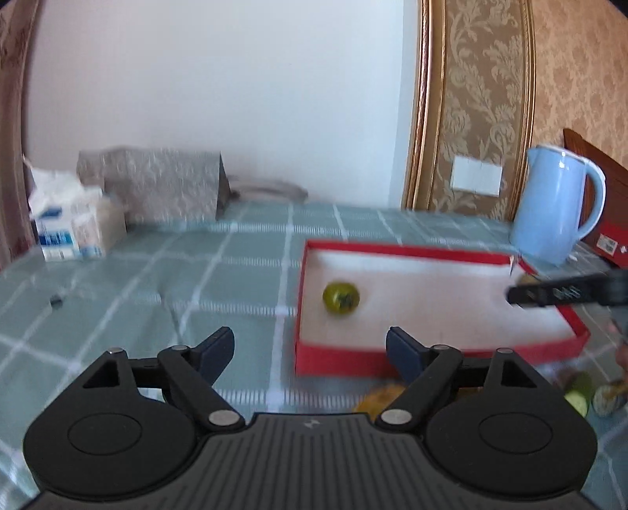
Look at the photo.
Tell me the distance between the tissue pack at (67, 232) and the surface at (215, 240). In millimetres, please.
234 millimetres
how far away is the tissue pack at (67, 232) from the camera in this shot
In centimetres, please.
31.1 centimetres
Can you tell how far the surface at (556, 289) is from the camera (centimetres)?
16.2 centimetres
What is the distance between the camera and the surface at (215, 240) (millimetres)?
418 millimetres
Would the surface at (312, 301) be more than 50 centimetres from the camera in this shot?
no
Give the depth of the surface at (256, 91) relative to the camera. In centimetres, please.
65.0 centimetres
